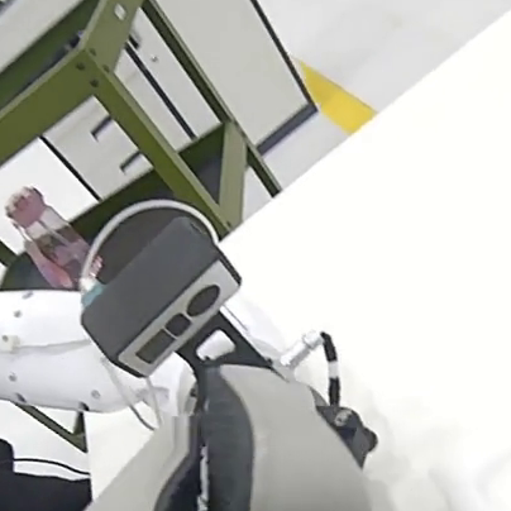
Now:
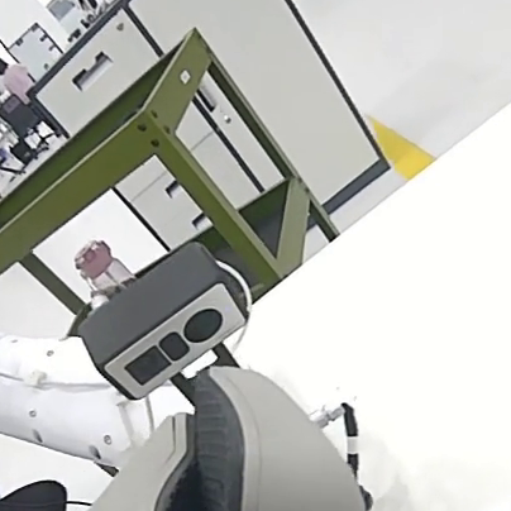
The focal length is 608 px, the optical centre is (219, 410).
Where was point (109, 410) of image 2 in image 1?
[92, 367]
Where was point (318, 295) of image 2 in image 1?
[276, 243]
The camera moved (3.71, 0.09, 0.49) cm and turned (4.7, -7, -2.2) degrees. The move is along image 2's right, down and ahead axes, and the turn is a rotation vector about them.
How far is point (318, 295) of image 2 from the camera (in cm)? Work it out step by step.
Match in image 1: (276, 243)
Lens distortion: small
Without the rotation = (276, 243) rotated by (-4.7, 7, 2.2) degrees = (356, 297)
Parallax in x = 356 - 318 = 38 px
Pixels from centre = 356 - 219 = 137 px
Depth = (focal length × move right - pixels from centre × move ahead) / parallax = (608 × 3.71 - 137 × 0.49) / 38 = (2255.68 - 67.13) / 38 = 2188.55 / 38 = 57.6 cm
